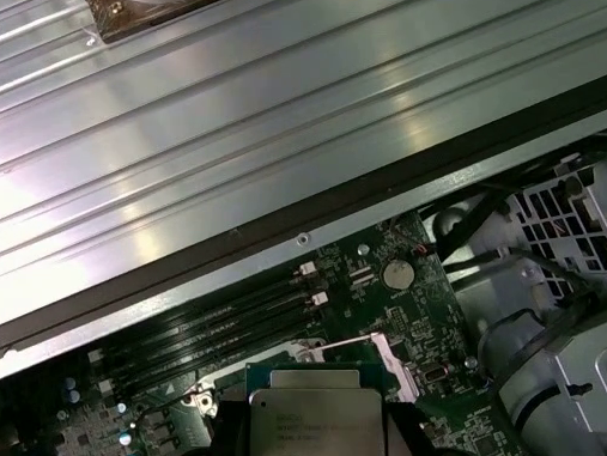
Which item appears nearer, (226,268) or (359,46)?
(226,268)

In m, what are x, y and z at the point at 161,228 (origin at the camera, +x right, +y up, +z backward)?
(-0.107, 0.000, -0.353)

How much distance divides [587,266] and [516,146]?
0.139 meters

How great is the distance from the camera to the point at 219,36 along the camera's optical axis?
0.363m

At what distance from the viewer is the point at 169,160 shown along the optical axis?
35.6 cm

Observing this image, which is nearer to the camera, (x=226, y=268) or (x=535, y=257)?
(x=226, y=268)

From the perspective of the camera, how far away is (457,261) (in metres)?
0.339

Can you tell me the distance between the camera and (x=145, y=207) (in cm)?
35.3

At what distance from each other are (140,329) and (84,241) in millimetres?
89

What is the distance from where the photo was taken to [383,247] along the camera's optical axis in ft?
1.058

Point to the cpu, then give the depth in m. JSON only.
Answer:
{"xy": [315, 432], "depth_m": 0.150}

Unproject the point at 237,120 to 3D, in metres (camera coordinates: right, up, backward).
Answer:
(-0.050, 0.082, -0.360)

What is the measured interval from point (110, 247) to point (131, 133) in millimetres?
88

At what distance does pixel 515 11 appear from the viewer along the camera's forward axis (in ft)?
1.208

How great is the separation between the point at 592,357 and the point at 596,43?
0.257 m

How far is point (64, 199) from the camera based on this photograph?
35.2 centimetres

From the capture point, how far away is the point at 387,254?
1.056 ft

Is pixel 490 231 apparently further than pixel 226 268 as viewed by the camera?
Yes
